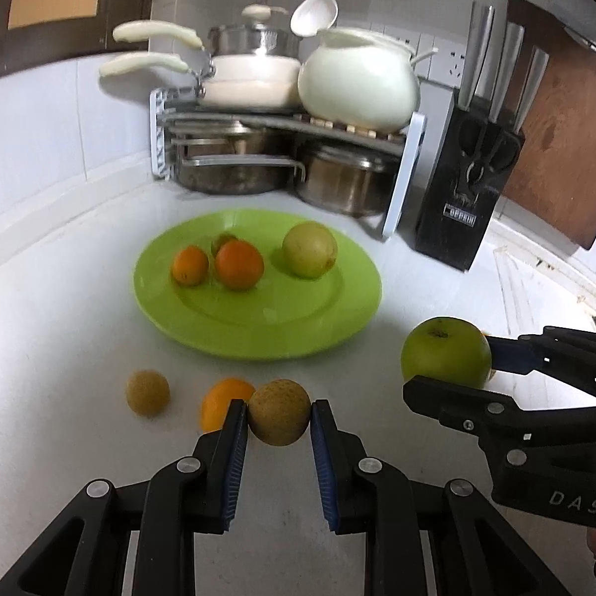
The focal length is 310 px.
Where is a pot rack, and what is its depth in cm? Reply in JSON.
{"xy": [282, 142], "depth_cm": 38.9}
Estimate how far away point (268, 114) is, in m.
0.327
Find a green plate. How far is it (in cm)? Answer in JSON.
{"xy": [322, 326], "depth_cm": 22.4}
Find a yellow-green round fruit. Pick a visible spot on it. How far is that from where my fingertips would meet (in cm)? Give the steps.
Where the fingertips would meet: pixel (277, 409), depth: about 13.1 cm
Yellow-green round fruit: pixel (310, 249), depth: about 25.3 cm
Forward = object depth - fingertip depth = 25.3 - 13.1 = 12.2 cm
Right of the fingertips: about 2.7 cm
Down from the fingertips: about -10.3 cm
Straight-line distance = sqrt(forward^2 + right^2 + down^2) = sqrt(12.2^2 + 2.7^2 + (-10.3)^2) = 16.2 cm
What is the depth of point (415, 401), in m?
0.129
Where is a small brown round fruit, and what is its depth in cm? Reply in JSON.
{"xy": [279, 412], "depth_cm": 11.1}
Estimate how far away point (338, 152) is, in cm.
34.6
